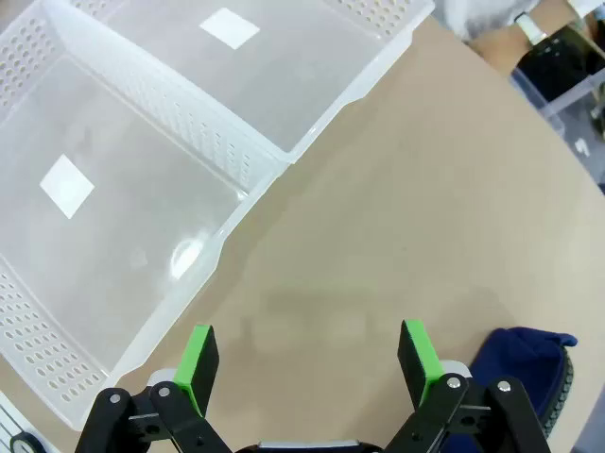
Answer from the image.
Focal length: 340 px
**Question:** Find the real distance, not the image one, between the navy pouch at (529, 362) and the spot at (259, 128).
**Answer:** 30.2 centimeters

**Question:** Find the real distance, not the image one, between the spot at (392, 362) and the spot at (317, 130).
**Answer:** 19.2 centimeters

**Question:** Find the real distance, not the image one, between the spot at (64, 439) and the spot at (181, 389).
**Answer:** 24.2 centimeters

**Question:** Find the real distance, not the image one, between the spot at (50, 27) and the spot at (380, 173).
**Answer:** 34.6 centimeters

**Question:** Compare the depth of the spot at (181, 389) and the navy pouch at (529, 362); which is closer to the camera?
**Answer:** The spot at (181, 389)

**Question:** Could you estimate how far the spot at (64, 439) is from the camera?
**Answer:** 21.0 centimeters

